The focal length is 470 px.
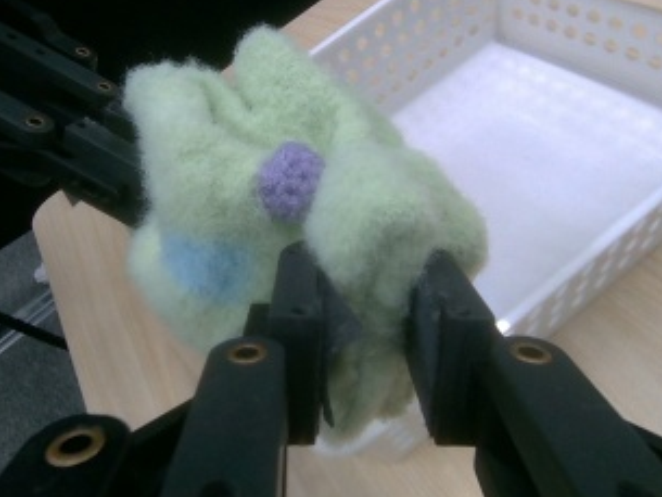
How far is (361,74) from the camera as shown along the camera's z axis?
1.054ft

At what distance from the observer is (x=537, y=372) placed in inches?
2.57

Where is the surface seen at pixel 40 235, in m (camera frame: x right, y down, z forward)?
(-0.264, -0.012, 0.417)

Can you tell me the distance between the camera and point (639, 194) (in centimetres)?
26.6

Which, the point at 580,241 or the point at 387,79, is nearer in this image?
the point at 580,241

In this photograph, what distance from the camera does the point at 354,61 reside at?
0.312 m

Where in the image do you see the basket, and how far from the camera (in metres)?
(617,124), 0.294 metres

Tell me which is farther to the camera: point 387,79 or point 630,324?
point 387,79

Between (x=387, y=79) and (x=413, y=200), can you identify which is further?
(x=387, y=79)

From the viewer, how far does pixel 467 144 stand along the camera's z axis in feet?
1.056

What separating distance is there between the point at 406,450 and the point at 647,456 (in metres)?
0.191

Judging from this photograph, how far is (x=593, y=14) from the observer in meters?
0.293

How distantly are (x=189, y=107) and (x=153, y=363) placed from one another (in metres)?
0.248

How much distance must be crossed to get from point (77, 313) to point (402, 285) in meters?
0.340

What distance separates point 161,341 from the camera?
31.4 centimetres

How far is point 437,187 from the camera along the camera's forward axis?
92 millimetres

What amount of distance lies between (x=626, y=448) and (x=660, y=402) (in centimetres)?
20.1

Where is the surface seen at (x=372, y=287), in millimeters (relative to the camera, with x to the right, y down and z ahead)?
(7, 7, 85)
